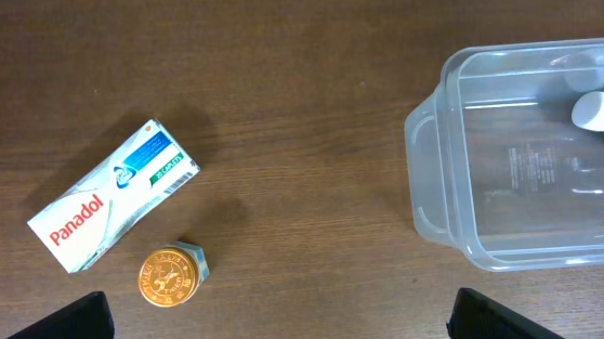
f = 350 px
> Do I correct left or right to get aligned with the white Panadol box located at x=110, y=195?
The white Panadol box located at x=110, y=195? left.
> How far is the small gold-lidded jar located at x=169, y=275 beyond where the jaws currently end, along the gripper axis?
Something like 0.113 meters.
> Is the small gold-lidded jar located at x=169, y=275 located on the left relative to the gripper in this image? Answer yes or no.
Yes.
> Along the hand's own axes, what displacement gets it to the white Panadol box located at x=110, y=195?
The gripper should go 0.126 meters left, 0.046 meters down and 0.154 meters forward.
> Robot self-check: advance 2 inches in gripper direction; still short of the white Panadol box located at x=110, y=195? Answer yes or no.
Yes.
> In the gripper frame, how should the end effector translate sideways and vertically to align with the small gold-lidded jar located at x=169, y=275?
Go 0.077 meters left and 0.085 meters down.
